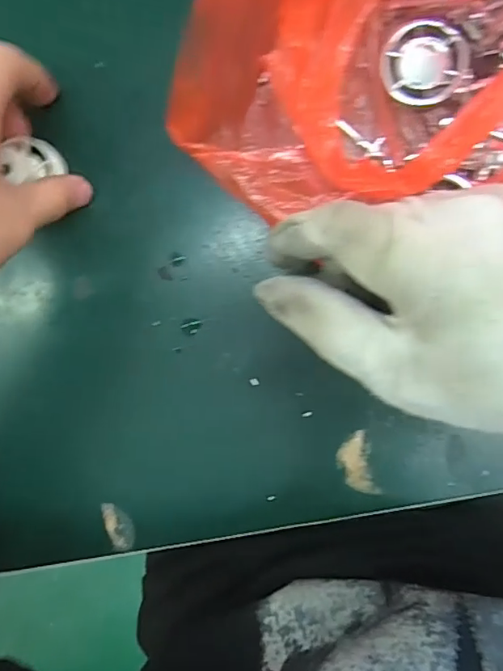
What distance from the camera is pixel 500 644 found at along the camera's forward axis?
0.25 meters

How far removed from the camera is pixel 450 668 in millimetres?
250

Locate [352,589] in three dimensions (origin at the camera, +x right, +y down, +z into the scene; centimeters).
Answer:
(6.4, 16.0, 32.3)

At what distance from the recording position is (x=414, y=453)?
28.1 cm

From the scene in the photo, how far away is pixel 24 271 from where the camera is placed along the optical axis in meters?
0.30

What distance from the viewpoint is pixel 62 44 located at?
0.901ft

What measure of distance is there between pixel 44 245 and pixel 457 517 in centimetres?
34.5

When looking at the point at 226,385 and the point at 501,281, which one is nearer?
the point at 501,281

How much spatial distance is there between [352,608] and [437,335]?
228mm

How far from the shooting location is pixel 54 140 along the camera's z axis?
27.9 cm

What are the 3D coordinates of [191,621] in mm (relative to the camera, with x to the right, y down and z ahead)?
(-47, 224, 402)

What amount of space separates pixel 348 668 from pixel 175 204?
0.26 metres

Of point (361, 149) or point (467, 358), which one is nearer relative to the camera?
point (467, 358)

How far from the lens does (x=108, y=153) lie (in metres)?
0.28

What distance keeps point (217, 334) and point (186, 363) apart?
0.03m

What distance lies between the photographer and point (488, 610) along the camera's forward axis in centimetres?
26.5

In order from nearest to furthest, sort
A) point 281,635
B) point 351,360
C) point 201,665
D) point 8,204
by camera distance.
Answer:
point 351,360, point 8,204, point 281,635, point 201,665

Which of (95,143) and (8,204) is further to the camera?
(95,143)

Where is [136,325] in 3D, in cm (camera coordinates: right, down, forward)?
(-6.7, -0.6, 30.0)

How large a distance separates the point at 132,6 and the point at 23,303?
0.18 m

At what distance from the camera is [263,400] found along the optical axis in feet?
0.94

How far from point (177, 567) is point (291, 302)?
1.064 ft

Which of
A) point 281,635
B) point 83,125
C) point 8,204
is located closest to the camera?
point 8,204
